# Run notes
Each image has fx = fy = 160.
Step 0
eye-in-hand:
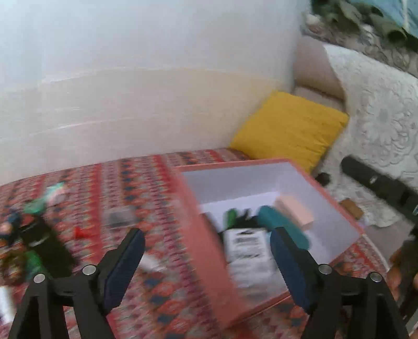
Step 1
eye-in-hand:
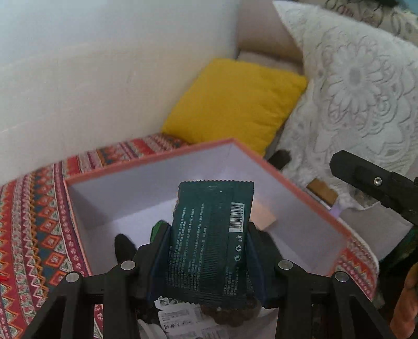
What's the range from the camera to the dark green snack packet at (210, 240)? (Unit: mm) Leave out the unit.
95
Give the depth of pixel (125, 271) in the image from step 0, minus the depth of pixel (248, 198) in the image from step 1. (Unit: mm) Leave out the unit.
-32
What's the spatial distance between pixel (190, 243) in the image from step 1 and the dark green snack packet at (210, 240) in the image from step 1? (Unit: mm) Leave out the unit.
12
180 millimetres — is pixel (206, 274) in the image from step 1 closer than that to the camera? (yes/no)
yes
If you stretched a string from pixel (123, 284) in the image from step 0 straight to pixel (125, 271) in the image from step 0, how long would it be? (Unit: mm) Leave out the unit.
8
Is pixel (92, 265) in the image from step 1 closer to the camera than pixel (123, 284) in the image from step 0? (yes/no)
no
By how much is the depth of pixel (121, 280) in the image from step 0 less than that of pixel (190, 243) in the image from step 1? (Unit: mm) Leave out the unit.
28
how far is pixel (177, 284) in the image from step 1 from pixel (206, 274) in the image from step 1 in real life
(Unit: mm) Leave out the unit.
20
